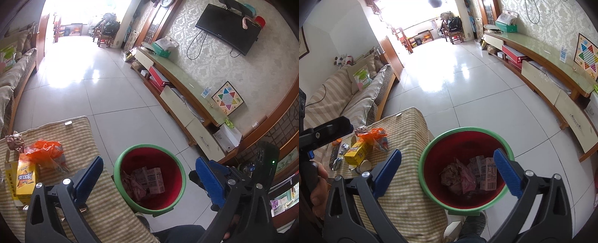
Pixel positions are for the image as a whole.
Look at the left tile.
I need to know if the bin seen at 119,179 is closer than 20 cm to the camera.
no
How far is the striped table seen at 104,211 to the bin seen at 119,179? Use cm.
9.7
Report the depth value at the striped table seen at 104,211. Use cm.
19.8
